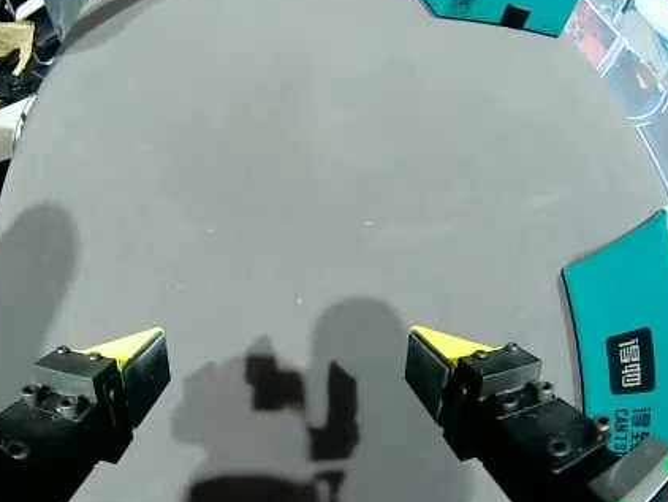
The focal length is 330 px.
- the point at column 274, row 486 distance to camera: 8.2 in.
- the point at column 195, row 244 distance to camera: 10.4 in.
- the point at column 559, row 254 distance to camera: 11.6 in.
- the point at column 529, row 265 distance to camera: 11.3 in.
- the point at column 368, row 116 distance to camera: 12.7 in.
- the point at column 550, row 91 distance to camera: 14.9 in.
